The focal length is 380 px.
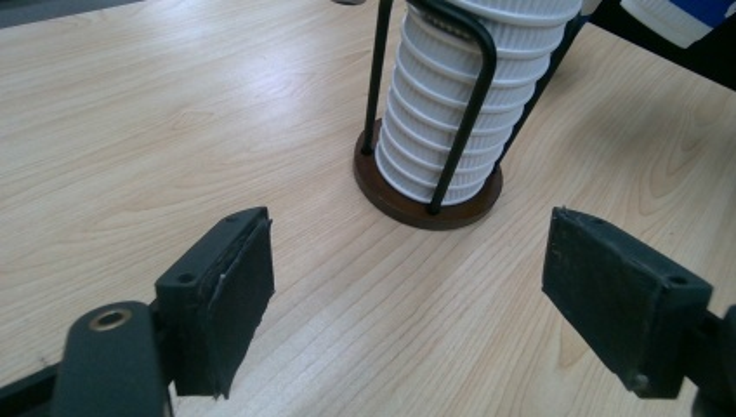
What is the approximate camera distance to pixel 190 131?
0.866ft

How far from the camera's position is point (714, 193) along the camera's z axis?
12.15 inches

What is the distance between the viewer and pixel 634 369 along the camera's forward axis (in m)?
0.069

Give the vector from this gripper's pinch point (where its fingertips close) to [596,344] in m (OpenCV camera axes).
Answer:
(0.038, 0.023, -0.033)

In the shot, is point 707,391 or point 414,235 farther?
point 414,235

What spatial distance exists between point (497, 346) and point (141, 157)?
0.806 feet

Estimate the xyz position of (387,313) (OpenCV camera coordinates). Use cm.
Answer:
(1.1, 5.7, 20.2)

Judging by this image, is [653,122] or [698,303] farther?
[653,122]

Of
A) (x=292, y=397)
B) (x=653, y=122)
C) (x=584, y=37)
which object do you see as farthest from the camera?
(x=584, y=37)

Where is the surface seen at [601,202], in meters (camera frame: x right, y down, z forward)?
(0.177, -0.004, 0.282)

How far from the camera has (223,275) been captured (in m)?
0.071

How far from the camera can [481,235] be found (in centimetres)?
24.5

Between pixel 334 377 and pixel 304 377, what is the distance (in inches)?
0.55

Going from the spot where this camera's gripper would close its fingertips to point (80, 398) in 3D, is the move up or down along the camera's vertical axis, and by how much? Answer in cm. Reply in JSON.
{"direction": "down", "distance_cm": 1.7}

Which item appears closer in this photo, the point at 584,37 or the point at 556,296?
the point at 556,296

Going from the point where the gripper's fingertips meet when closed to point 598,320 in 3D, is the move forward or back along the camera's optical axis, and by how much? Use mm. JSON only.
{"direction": "back", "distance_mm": 34}

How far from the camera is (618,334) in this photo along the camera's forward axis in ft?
0.240

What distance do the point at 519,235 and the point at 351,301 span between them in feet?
0.406

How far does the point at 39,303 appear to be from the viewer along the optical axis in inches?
7.04

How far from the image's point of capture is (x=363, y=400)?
0.571ft

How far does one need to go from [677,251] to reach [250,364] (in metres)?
0.290

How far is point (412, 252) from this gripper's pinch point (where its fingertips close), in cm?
12.0

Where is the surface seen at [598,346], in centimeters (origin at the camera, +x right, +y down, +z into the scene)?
(4.9, 2.9, 7.9)

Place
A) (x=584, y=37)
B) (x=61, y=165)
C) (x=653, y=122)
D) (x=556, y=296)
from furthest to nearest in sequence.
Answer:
(x=584, y=37)
(x=653, y=122)
(x=61, y=165)
(x=556, y=296)

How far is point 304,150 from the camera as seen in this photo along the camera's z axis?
0.885 feet

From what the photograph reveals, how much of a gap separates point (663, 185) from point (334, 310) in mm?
293

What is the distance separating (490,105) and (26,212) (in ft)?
0.839
